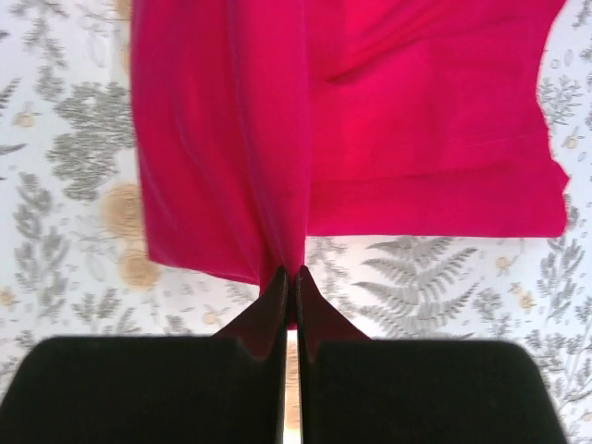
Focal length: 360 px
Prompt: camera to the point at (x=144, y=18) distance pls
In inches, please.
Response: About 9.0in from the camera.

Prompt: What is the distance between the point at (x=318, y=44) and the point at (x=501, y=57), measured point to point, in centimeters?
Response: Best guess: 13.5cm.

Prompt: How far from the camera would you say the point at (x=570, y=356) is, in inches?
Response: Depth: 12.2in.

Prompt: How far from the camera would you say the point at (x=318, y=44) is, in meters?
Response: 0.239m from the camera.

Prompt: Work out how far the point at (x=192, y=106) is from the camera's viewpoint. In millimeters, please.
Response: Roughly 224mm.

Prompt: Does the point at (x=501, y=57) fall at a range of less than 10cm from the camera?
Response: No.

